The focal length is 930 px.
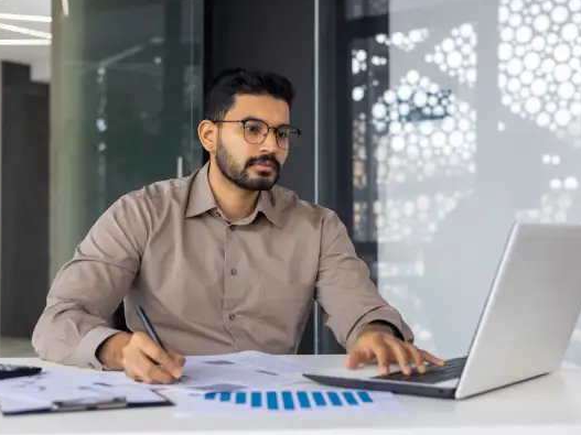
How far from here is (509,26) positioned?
4018 millimetres

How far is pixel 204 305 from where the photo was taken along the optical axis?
2.31m

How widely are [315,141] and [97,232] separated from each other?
2.52 m

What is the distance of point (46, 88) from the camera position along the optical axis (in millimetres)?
8358

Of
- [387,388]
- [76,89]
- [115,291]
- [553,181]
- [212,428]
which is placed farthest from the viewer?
[76,89]

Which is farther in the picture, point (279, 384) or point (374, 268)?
point (374, 268)

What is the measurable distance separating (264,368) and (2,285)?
22.4ft

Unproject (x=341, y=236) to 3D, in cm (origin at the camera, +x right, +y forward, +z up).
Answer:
(13, 244, -5)

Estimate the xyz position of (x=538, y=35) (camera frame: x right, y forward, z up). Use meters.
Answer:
(1.05, 3.96, 0.77)

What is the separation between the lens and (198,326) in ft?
7.51

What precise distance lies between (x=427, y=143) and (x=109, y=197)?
162 centimetres

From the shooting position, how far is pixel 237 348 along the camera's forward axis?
2.30m

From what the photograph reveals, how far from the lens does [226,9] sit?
16.6ft

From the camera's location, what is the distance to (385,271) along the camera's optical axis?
4.42 metres

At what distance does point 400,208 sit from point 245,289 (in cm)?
214

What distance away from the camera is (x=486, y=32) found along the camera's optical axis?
4076mm

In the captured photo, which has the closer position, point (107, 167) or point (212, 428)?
point (212, 428)

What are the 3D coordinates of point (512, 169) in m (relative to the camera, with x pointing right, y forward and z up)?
(0.94, 3.98, 0.21)

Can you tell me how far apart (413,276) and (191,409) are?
314 centimetres

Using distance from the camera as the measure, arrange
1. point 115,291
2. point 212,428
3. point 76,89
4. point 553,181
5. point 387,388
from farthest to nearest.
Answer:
point 76,89 > point 553,181 > point 115,291 > point 387,388 > point 212,428

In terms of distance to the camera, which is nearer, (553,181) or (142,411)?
(142,411)

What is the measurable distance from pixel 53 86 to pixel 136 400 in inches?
146

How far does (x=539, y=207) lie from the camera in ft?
12.8
